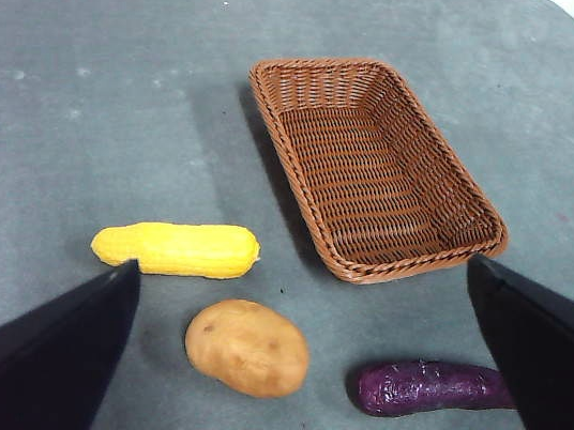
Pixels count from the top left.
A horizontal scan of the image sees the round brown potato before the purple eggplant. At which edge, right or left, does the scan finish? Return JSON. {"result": "right"}
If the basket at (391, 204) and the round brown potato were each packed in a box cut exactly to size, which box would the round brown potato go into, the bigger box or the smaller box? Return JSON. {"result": "the smaller box"}
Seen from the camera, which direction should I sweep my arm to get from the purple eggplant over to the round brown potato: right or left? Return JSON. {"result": "left"}
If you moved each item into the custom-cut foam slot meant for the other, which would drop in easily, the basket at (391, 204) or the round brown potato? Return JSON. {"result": "the round brown potato"}
